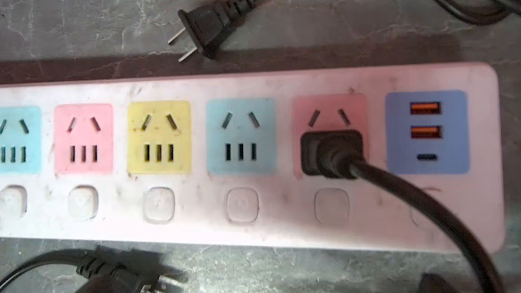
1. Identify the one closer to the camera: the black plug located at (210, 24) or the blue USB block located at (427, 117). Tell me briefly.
The blue USB block is nearer.
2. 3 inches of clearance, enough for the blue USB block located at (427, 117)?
Yes.
